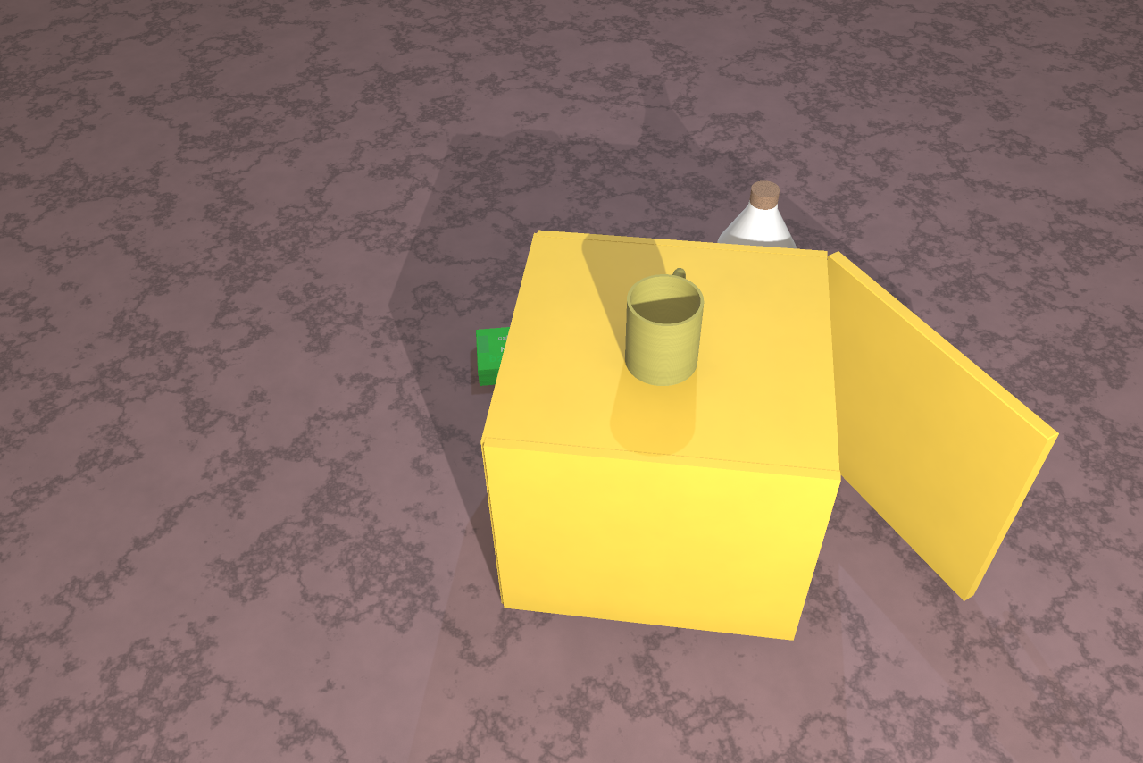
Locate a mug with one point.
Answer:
(663,343)

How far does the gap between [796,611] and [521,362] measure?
1.222ft

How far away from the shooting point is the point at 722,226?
1.512m

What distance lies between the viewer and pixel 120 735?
0.982 meters

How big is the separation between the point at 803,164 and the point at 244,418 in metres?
0.953

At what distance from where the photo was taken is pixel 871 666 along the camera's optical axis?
101.9 cm

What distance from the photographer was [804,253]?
3.420 ft

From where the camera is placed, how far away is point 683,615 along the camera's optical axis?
103.3 cm

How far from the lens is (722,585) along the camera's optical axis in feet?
3.224

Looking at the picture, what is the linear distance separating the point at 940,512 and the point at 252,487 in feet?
2.559

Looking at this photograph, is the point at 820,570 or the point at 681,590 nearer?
the point at 681,590

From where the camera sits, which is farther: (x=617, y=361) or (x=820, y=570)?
(x=820, y=570)

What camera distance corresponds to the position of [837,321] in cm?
107.2

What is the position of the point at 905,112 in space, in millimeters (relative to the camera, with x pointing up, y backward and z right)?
(464, -1717, 574)

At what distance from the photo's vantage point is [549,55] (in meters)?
1.867

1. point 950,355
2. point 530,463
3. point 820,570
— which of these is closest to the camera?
point 530,463

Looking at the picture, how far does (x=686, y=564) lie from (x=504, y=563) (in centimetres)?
18.4

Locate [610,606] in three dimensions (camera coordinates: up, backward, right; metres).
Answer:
(-0.234, -1.040, 0.041)
